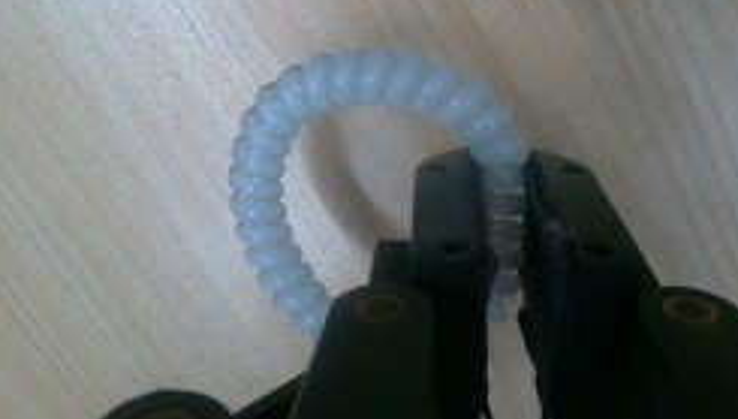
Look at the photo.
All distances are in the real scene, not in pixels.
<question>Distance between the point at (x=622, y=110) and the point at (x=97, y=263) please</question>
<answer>4.7 inches</answer>
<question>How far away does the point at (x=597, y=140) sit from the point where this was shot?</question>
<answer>5.3 inches</answer>
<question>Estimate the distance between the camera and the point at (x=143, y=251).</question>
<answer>5.9 inches</answer>
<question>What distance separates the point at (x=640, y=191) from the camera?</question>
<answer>5.4 inches</answer>
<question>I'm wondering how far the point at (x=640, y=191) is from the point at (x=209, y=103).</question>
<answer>3.7 inches</answer>
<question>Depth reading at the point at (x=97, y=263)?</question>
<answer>5.9 inches</answer>
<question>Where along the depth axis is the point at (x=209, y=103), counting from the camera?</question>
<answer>5.5 inches</answer>
